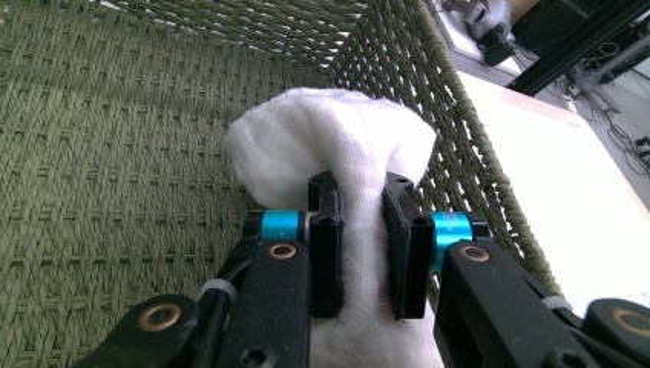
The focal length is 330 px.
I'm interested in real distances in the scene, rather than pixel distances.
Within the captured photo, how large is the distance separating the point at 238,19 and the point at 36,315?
9.03 inches

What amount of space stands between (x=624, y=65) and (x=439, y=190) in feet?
13.558

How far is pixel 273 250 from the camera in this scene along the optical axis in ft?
0.229

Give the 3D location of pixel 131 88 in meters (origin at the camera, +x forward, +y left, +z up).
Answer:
(0.219, 0.128, 0.063)

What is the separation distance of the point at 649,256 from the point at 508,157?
0.270 m

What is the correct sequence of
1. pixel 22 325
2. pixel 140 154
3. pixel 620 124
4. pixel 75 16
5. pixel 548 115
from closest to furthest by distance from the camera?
pixel 22 325
pixel 140 154
pixel 75 16
pixel 548 115
pixel 620 124

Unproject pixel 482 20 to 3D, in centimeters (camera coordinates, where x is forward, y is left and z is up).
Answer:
(225.8, -108.7, 111.1)

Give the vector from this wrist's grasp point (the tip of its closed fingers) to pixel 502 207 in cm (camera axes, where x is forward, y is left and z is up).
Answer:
(3.9, -7.1, -0.5)

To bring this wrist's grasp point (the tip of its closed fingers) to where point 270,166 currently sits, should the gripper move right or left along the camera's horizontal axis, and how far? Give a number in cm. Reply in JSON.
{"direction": "left", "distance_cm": 3.3}

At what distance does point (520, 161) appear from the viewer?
43.4cm

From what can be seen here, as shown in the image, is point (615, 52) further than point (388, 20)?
Yes

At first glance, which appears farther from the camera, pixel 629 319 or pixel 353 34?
pixel 353 34

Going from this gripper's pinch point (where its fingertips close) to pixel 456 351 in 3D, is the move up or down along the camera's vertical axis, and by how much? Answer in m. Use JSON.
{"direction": "down", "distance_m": 0.028}

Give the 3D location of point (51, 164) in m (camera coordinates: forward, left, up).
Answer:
(0.175, 0.145, 0.009)

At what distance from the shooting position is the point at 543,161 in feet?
1.533

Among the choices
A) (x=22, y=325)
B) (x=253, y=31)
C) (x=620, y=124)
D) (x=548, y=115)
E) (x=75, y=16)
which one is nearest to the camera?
(x=22, y=325)

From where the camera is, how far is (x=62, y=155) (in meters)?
0.179

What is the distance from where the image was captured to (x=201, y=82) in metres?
0.248

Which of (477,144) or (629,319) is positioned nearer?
(629,319)

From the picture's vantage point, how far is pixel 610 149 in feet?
8.573

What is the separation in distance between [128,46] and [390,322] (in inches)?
9.96

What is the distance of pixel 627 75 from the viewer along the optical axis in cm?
355.7

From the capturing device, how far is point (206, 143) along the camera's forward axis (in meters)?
0.223

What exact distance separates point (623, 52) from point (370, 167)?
4.083 metres

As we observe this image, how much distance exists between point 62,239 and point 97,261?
0.75 inches

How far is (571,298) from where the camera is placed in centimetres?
33.5

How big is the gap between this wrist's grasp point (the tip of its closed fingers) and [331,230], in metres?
0.036
